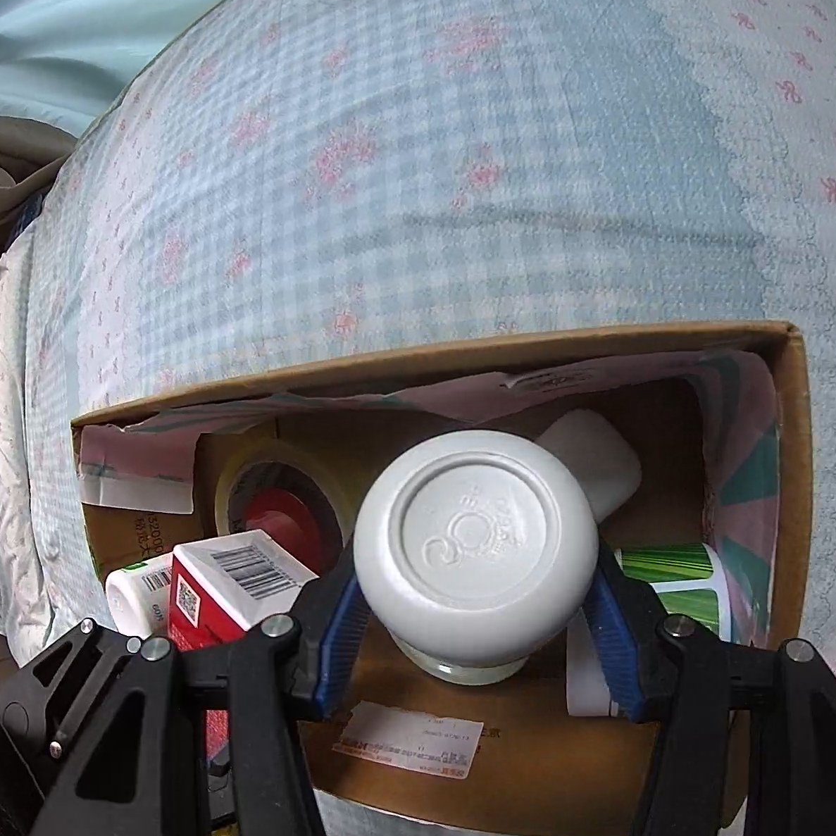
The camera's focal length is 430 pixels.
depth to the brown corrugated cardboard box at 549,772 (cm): 13
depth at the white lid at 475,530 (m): 0.08
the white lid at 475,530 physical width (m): 0.05
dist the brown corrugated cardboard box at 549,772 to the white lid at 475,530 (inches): 5
